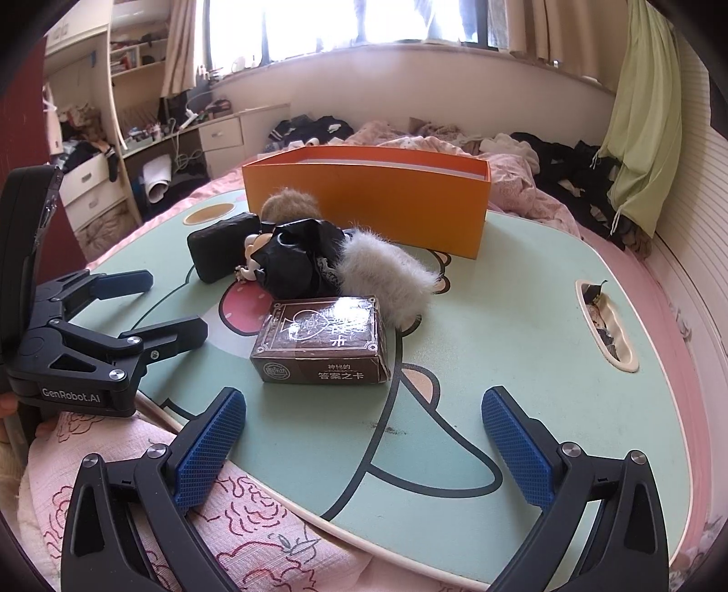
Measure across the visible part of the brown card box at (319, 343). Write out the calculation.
Real size: about 4.2 cm
Edges: (319, 298), (319, 384)
Apparent size = 384 - 298 = 86 px
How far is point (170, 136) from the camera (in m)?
1.262
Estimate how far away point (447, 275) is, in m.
0.196
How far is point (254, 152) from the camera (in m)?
1.234
